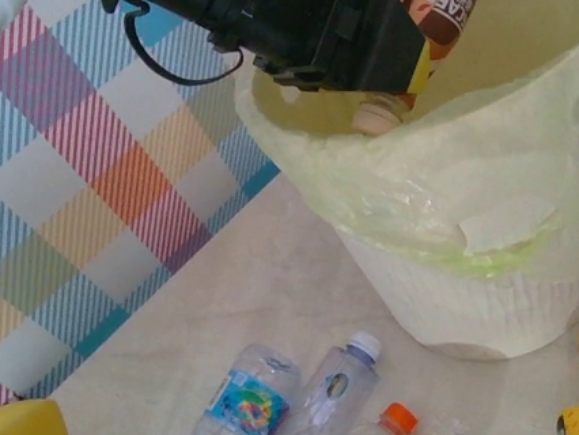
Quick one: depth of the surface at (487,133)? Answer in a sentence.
From where the picture was taken, the surface at (487,133) is about 11.0 in away.
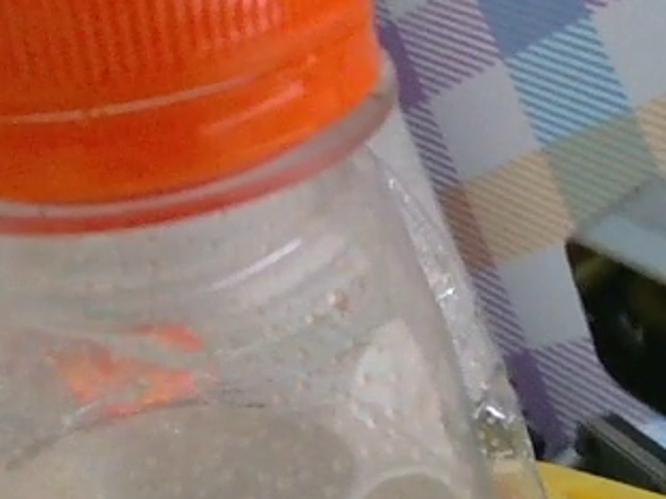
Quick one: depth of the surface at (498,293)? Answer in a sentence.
From where the picture was taken, the surface at (498,293) is about 33.1 in away.
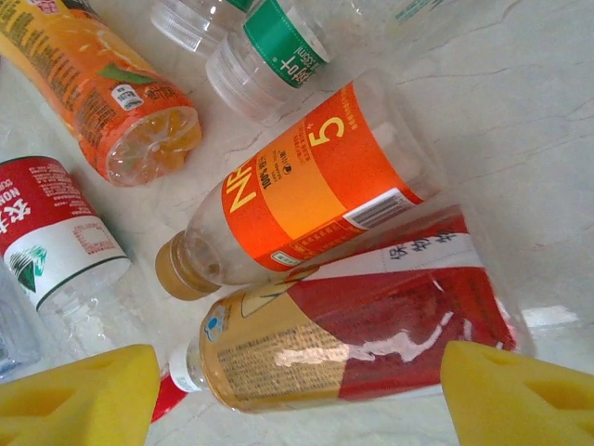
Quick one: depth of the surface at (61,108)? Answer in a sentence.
From where the picture was taken, the surface at (61,108) is about 7.5 in away.
